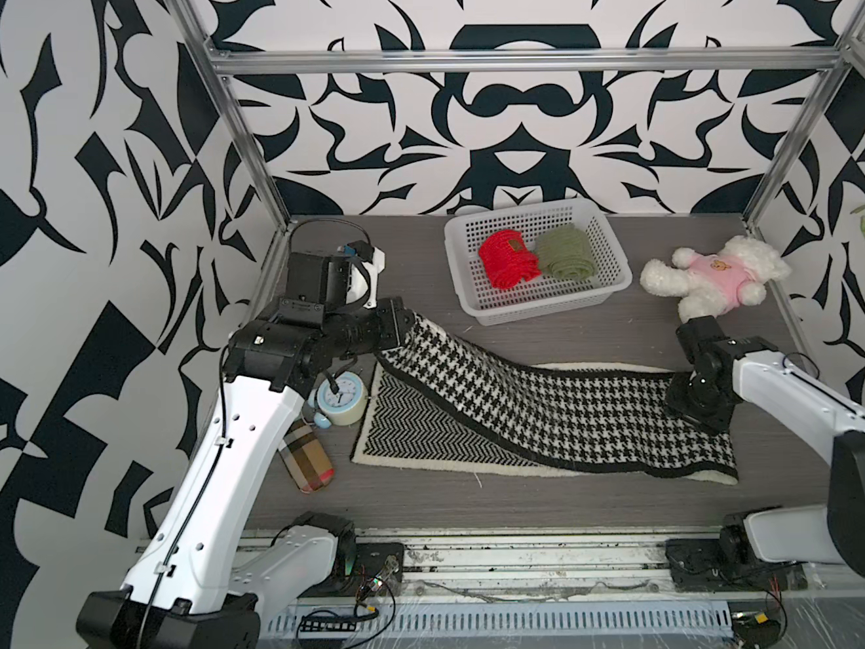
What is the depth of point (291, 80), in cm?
98.4
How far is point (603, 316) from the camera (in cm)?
104.0
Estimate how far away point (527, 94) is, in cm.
101.7
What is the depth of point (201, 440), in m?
0.93
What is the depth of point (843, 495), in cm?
45.8
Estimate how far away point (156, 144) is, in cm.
81.7
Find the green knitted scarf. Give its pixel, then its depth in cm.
(566, 252), 106.1 cm
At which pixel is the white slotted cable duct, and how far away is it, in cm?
(651, 616), 72.3 cm
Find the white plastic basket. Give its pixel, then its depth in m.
(545, 294), 1.077 m
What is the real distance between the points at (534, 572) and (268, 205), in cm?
95.4
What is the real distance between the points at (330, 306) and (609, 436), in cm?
54.3
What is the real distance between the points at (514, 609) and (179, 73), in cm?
103.7
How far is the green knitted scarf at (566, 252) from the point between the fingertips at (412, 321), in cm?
44.2
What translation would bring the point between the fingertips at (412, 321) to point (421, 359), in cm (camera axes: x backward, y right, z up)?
-2.4, 0.9, -6.0
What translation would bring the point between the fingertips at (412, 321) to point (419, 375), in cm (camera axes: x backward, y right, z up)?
-3.2, 0.6, -8.6
